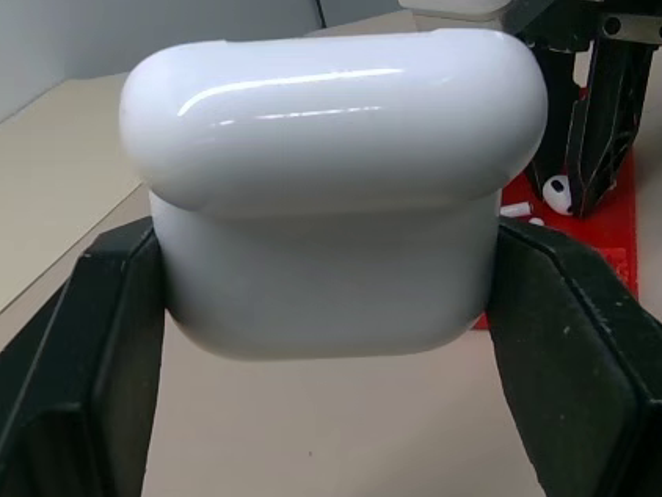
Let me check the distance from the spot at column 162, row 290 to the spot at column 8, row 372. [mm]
A string stretched from the spot at column 162, row 290 to the spot at column 8, row 372 would measure 30 mm.
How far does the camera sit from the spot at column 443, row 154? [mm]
From the viewpoint of this photo, the spot at column 443, row 154 is 70 mm away.
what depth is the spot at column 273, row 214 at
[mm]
The distance from the camera to the spot at column 273, row 214 is 74 mm.
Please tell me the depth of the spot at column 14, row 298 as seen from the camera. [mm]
The depth of the spot at column 14, row 298 is 337 mm.
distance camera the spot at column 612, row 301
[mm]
The z-distance from the camera to the spot at column 612, row 301 is 73 mm.
